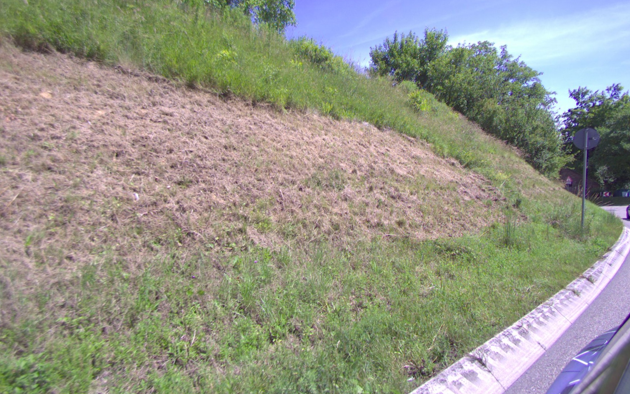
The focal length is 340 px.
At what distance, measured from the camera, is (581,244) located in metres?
7.63

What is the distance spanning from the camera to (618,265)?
22.4 ft

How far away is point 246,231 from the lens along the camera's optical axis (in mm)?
3994

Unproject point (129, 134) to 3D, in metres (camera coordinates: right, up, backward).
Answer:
(-2.46, 0.80, -4.45)

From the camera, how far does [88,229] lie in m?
3.08

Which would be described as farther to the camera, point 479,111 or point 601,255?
point 479,111

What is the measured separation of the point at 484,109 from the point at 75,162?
29.2 meters

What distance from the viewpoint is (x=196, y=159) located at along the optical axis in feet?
15.4

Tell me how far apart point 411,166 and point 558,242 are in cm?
380

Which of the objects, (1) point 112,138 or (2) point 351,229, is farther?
(2) point 351,229

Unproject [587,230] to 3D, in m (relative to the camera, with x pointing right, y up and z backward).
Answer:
(7.10, -0.84, -8.94)

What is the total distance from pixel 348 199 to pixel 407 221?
120cm

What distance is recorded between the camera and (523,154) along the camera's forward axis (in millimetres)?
21813

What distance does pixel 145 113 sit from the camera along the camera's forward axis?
16.7ft

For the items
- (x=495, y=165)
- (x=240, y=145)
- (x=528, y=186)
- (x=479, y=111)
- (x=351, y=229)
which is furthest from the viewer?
(x=479, y=111)

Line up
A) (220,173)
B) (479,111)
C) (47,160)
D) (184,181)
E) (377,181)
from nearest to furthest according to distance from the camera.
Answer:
(47,160)
(184,181)
(220,173)
(377,181)
(479,111)

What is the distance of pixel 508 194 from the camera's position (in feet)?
33.7

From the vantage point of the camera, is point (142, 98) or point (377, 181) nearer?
point (142, 98)

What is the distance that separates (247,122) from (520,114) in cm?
2369

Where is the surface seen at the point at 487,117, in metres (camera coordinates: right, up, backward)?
(13.10, 5.80, -25.80)

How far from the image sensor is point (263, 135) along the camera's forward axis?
621cm

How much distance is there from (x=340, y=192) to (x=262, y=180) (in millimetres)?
1409

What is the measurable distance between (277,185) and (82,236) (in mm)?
2632
